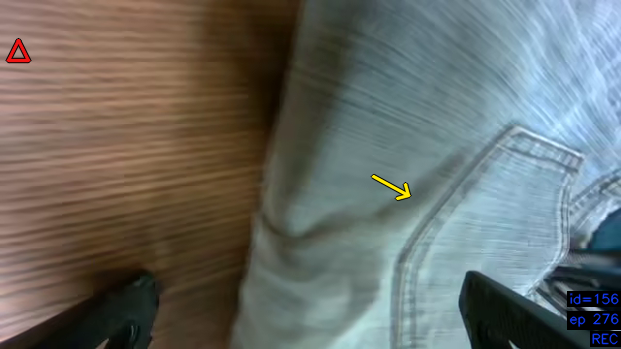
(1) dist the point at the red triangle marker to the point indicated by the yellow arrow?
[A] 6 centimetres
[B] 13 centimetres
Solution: B
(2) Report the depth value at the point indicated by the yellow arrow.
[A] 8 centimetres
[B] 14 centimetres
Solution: B
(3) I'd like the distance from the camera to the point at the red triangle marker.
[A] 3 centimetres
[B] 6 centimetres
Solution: B
